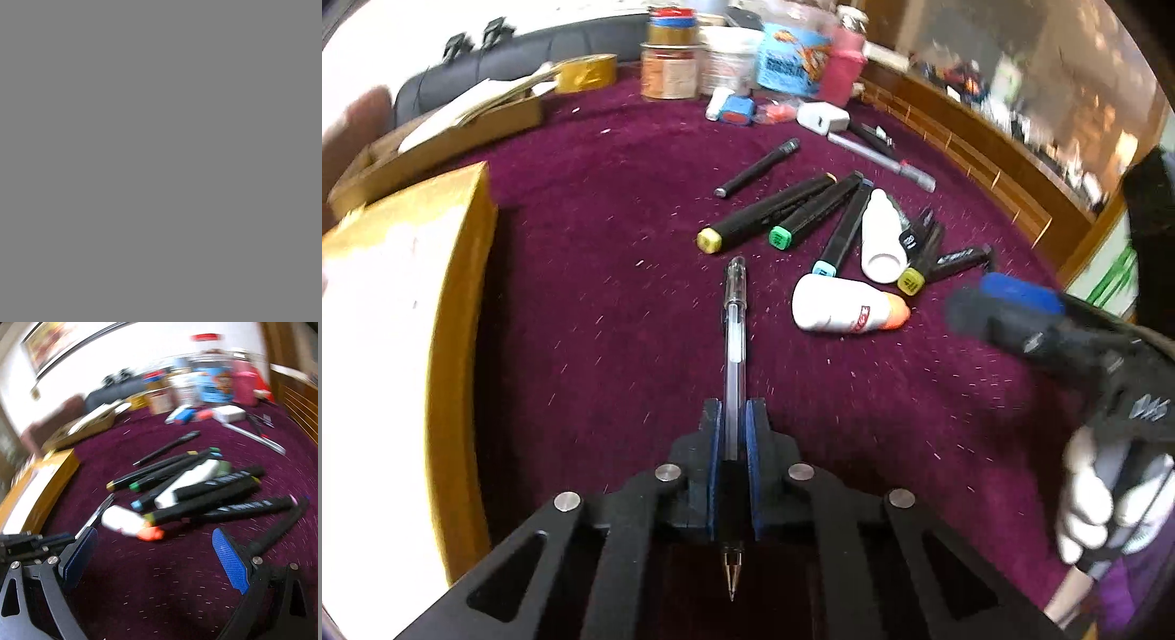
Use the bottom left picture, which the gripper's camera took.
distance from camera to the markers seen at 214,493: 0.16 m.
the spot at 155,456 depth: 0.28 m.
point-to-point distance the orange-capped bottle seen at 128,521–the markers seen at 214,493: 0.10 m.
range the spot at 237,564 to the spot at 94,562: 0.16 m.
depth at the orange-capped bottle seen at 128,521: 0.17 m.
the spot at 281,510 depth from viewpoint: 0.14 m.
